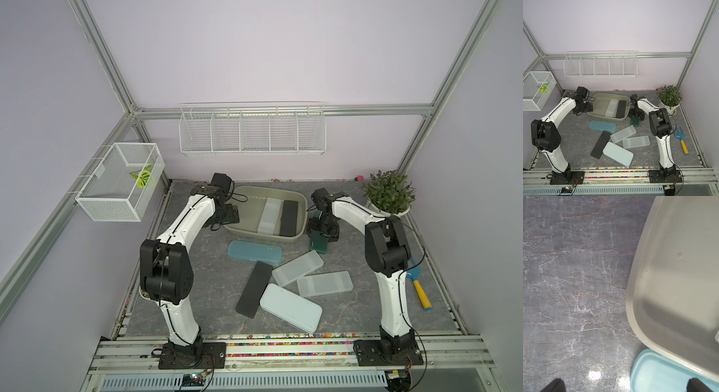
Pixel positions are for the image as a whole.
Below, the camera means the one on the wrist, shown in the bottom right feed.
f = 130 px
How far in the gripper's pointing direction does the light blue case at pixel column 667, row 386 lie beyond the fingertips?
3.0 inches.
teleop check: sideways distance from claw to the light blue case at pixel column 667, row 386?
Right by 2.8 inches.
